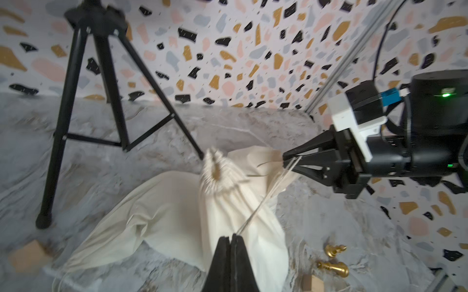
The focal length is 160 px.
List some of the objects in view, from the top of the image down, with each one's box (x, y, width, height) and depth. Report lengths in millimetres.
1. black tripod: [36, 0, 168, 229], 208 mm
2. gold chess piece: [325, 245, 22, 13], 415 mm
3. gold chess piece: [317, 261, 32, 17], 389 mm

